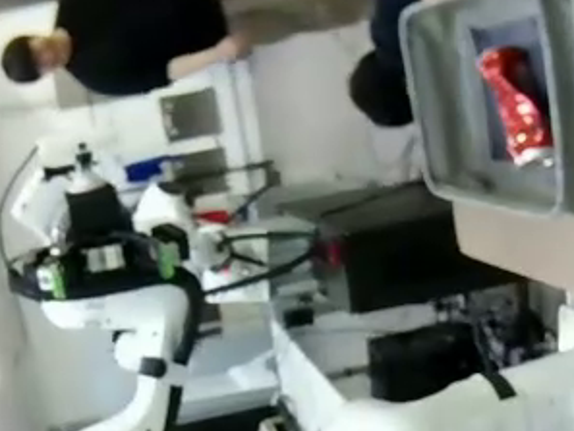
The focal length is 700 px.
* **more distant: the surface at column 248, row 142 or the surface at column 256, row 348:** The surface at column 248, row 142.
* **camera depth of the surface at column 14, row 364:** 5.21 m.
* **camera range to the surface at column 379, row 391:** 3.05 m.
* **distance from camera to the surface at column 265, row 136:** 6.11 m.
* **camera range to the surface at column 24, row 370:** 5.50 m.
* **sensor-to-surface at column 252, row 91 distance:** 6.07 m.
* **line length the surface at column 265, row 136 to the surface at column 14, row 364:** 2.84 m.
